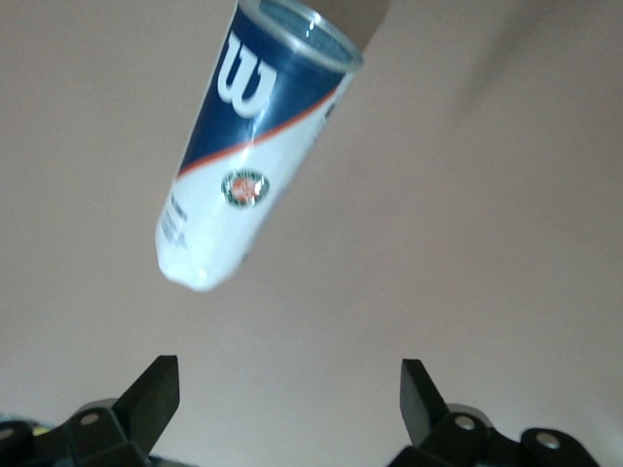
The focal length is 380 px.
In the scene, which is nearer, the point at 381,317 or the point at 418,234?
the point at 418,234

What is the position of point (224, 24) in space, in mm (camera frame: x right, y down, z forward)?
(-58, -137, 241)

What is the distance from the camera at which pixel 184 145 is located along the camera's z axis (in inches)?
11.80

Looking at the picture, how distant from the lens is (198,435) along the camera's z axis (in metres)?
0.652

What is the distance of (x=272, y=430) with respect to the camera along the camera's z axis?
1.990 ft

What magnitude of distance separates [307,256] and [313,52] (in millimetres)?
208

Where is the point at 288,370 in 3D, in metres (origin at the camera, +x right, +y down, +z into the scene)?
(-0.034, 0.172, 0.489)

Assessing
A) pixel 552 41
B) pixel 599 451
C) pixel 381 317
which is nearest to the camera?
pixel 552 41

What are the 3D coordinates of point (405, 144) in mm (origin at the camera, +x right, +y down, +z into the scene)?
(67, -69, 279)

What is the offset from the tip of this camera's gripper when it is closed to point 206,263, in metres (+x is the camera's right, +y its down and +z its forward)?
(-0.069, -0.043, 0.115)

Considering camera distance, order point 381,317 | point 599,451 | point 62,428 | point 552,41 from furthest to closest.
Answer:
point 599,451 → point 381,317 → point 552,41 → point 62,428

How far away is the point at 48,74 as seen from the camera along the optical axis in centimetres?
27.4

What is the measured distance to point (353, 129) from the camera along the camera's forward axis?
27.6 cm

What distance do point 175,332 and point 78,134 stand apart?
256 mm

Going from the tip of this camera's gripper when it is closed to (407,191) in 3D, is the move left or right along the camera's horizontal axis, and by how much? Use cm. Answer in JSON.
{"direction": "right", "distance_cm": 8.5}

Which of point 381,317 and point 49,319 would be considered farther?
point 49,319

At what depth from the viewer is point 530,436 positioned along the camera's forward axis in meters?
0.098

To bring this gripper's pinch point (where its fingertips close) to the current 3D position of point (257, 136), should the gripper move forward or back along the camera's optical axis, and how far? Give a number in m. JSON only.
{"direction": "forward", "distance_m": 0.046}

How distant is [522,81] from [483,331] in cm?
26.1

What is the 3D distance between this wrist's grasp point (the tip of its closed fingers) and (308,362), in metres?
0.323

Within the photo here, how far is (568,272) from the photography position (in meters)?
0.339

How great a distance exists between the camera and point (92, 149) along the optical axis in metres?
0.311

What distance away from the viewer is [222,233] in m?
0.260

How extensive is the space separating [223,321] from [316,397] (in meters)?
0.187

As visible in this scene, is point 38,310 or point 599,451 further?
point 599,451

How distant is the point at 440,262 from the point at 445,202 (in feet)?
0.214

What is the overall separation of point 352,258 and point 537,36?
0.216 metres
